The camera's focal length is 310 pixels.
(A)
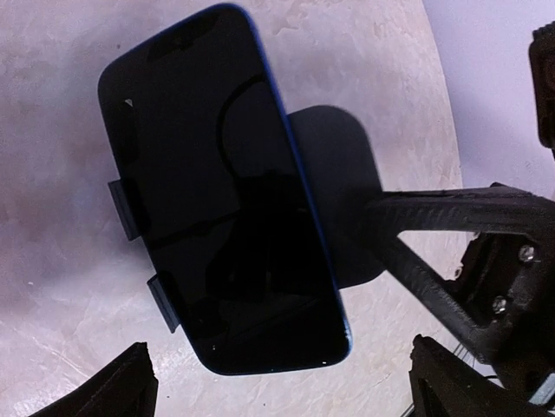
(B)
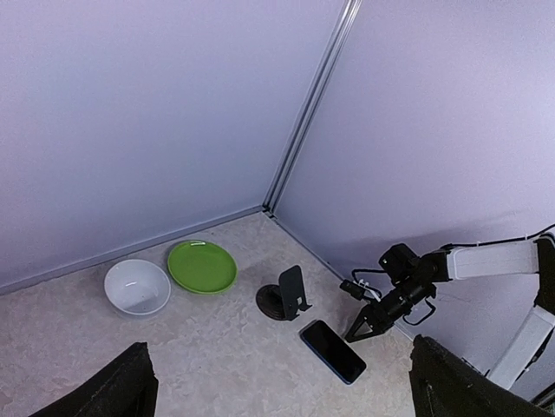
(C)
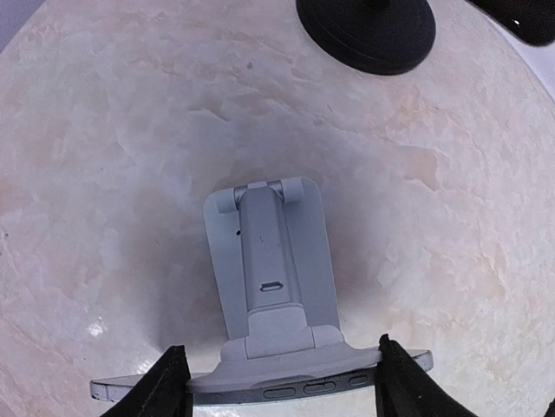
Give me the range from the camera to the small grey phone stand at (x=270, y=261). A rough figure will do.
In this image, the depth of the small grey phone stand at (x=270, y=261) is roughly 0.12 m.
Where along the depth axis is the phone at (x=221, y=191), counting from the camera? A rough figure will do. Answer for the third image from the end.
The phone at (x=221, y=191) is at a depth of 0.10 m.
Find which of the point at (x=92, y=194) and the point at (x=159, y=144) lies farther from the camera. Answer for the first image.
Of the point at (x=92, y=194) and the point at (x=159, y=144), the one sitting further away is the point at (x=92, y=194).
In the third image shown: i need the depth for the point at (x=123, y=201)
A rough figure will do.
The distance between the lens and the point at (x=123, y=201) is 0.17 m.
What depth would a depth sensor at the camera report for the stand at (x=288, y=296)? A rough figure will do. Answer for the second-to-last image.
Looking through the camera, the stand at (x=288, y=296) is about 0.59 m away.
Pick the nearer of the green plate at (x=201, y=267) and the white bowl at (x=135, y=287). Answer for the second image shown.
Measured from the camera, the closer of the green plate at (x=201, y=267) and the white bowl at (x=135, y=287) is the white bowl.
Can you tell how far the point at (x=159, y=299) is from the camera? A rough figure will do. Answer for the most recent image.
From where the picture was taken, the point at (x=159, y=299) is about 0.17 m away.
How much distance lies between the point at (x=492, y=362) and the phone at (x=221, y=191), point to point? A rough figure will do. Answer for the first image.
In the real scene, the point at (x=492, y=362) and the phone at (x=221, y=191) are separated by 0.12 m, point to point.
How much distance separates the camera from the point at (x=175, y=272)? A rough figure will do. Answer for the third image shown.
The image puts the point at (x=175, y=272) at a depth of 0.18 m.
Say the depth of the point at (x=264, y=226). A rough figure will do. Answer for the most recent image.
From the lens, the point at (x=264, y=226) is about 0.14 m away.
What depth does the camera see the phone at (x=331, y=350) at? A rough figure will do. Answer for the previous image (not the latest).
The phone at (x=331, y=350) sits 0.57 m from the camera.
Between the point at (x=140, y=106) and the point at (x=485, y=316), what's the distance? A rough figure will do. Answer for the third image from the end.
The vector from the point at (x=140, y=106) to the point at (x=485, y=316) has a length of 0.15 m.
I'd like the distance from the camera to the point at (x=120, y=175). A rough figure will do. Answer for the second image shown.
The point at (x=120, y=175) lies at roughly 0.51 m from the camera.
